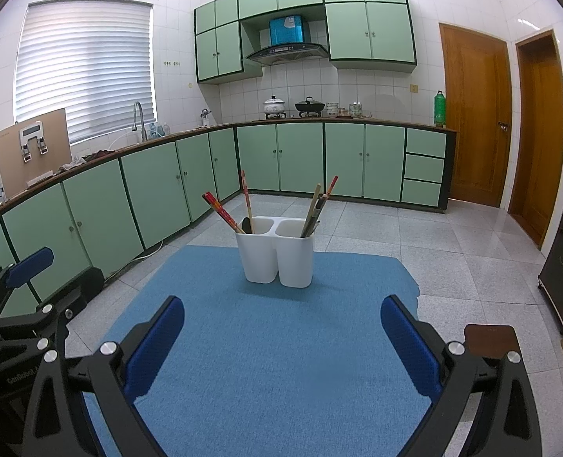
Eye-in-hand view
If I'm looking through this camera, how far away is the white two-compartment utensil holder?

Roughly 45 cm from the viewpoint.

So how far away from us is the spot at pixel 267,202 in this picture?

229 cm.

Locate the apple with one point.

No apple in view, so I can't say.

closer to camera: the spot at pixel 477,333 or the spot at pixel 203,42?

Going with the spot at pixel 477,333.

